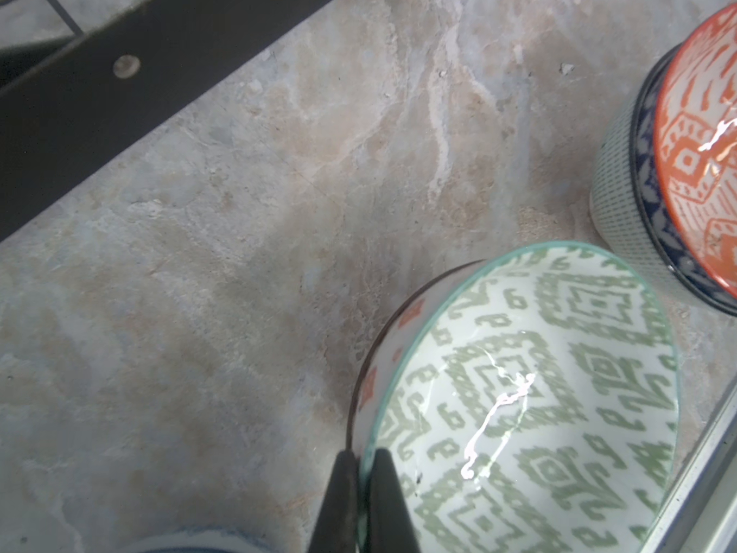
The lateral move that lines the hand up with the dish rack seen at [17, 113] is 3.7 inches left.
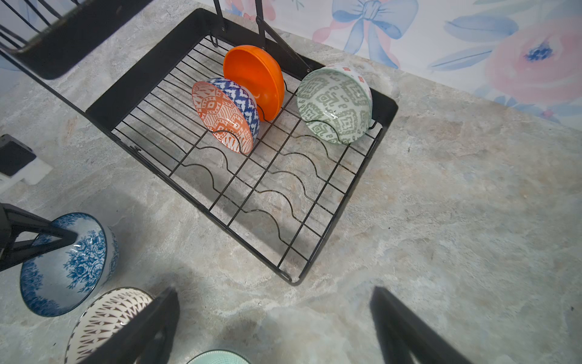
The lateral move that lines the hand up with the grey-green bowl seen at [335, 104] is 4.1 inches right.
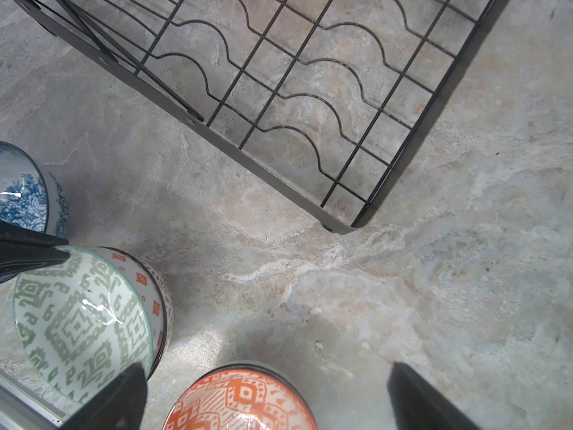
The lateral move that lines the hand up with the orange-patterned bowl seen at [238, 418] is 0.7 inches left.
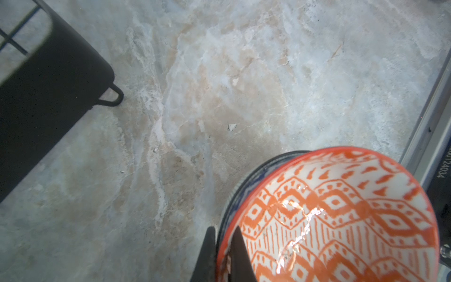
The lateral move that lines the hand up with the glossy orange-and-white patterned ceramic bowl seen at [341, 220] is 3.7 inches right.
